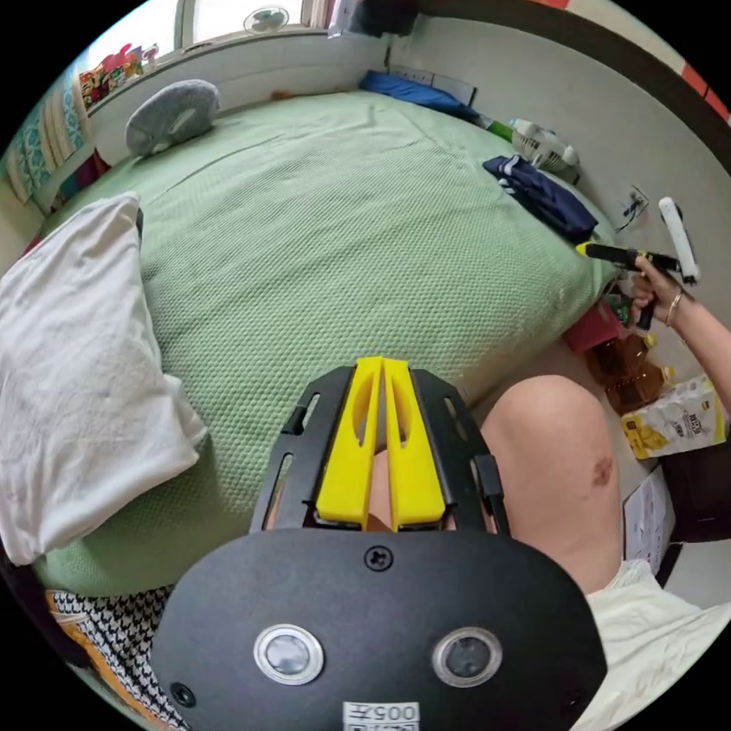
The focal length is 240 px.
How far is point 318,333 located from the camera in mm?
248

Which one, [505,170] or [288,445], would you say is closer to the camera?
[288,445]

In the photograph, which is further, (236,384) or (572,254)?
(572,254)

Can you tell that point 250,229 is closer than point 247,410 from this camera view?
No

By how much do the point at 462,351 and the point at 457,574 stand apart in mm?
249

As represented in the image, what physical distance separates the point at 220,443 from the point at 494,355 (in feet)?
1.049

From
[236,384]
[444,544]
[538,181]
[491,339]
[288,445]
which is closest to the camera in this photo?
[444,544]

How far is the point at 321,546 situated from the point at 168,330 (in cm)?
31.7

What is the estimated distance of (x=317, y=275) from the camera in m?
0.276

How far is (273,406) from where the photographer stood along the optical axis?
21.8 centimetres

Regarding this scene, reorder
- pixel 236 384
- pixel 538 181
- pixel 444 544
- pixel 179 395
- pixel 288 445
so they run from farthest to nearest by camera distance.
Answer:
pixel 538 181 → pixel 236 384 → pixel 179 395 → pixel 288 445 → pixel 444 544

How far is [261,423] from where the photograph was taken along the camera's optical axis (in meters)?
0.212

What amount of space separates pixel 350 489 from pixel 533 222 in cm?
57.4

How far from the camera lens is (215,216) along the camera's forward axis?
314 millimetres

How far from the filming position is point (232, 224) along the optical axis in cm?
30.7

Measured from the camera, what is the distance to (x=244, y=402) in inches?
8.53

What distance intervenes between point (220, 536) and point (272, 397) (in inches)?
6.19

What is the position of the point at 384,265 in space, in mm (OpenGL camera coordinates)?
(23, 122, -284)

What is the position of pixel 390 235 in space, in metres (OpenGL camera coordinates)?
(0.031, 0.176, -0.302)

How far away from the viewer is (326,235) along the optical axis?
0.297 m

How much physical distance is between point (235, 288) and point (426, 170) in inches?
16.53

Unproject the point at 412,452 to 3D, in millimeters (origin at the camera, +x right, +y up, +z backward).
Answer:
(16, -29, -77)

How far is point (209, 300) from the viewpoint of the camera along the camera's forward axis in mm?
258
